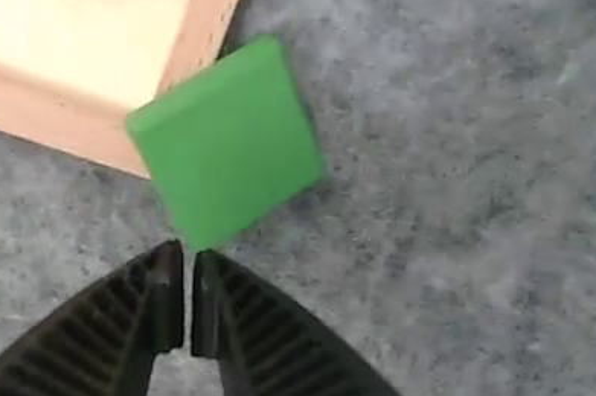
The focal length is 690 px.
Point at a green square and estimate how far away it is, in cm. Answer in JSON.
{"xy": [226, 143], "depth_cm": 14.6}
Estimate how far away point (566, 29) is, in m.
0.160
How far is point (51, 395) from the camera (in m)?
0.089
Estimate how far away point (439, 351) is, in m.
0.174
